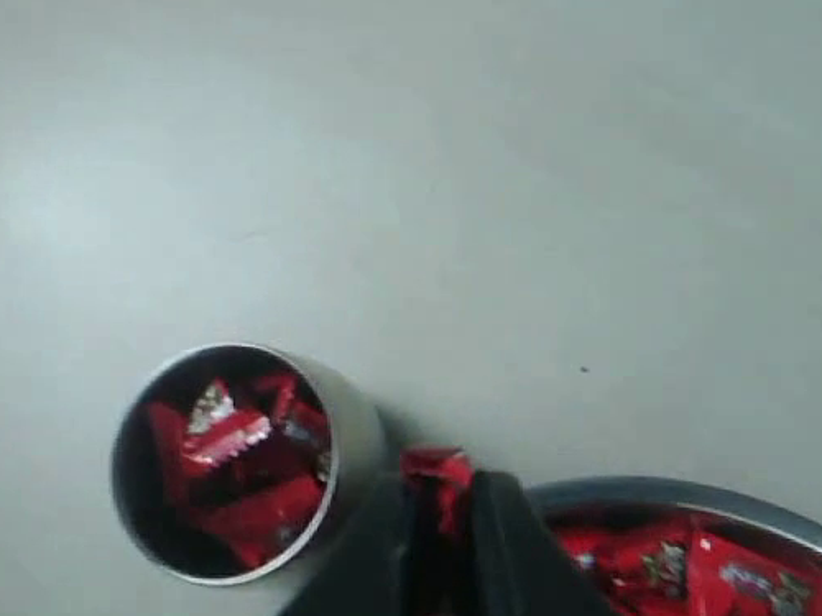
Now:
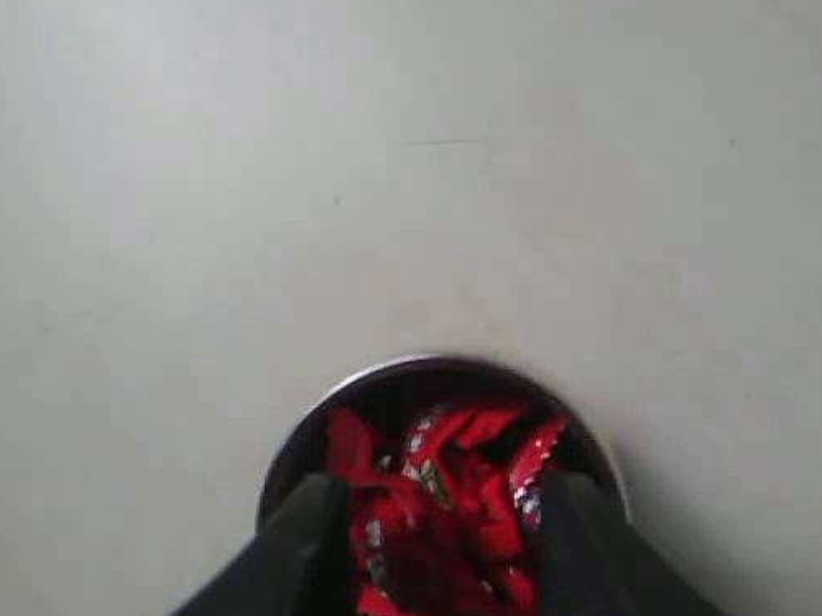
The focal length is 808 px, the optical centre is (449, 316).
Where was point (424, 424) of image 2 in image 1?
[208, 395]
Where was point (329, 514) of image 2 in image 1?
on the gripper
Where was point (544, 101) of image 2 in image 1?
[304, 191]
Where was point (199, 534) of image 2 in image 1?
[113, 556]
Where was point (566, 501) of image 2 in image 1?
on the gripper
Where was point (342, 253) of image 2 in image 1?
[184, 328]
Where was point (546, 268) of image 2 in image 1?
[327, 302]
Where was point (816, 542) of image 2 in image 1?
[547, 442]
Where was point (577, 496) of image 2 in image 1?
on the gripper
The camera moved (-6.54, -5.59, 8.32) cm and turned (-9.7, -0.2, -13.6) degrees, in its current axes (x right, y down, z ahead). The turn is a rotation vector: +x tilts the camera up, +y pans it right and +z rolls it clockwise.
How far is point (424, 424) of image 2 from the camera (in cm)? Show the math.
Same point in image 1: (208, 395)
Lens distortion: small
Without the rotation = (208, 395) rotated by (9.7, 0.2, 13.6) degrees = (215, 200)
Parallax in y = 200 - 424 = -224 px
Pixels from centre = 200 - 316 = -116 px
Depth = (focal length × move down - pixels from centre × move ahead) / parallax = (808 × (-5.59) - (-116) × 8.32) / (-224) = (-4516.72 - (-965.12)) / (-224) = -3551.6 / (-224) = 15.9 cm
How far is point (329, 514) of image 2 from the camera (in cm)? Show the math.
Same point in image 1: it moves with the camera, so can't triangulate
Depth by eye ≈ 10.0 cm
